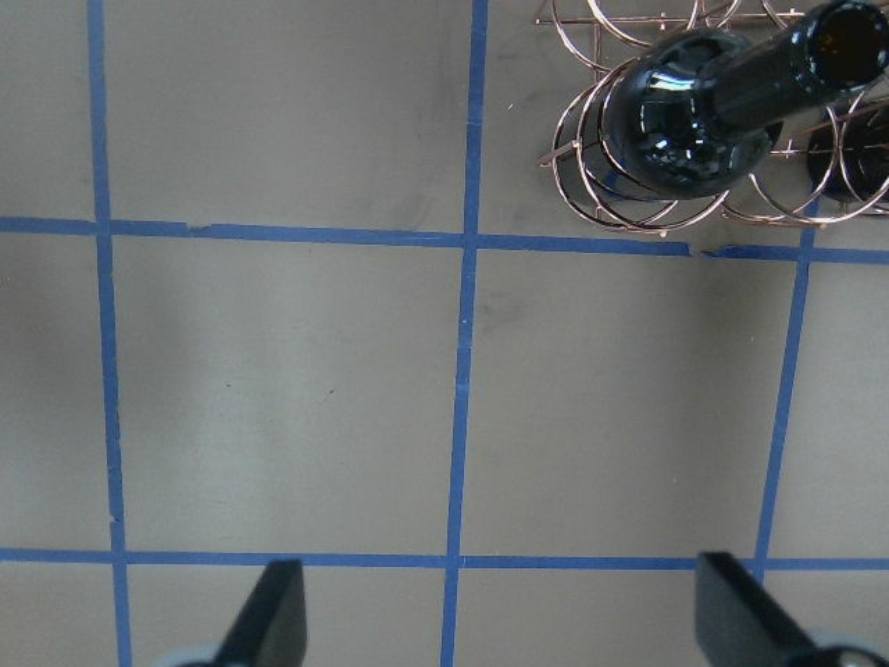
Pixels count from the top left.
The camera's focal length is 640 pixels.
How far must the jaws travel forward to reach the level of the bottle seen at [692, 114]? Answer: Approximately 4.3 in
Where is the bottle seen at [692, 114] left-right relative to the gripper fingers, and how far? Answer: Right: 3.4 in
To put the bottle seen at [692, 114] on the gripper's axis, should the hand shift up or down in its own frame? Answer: Up
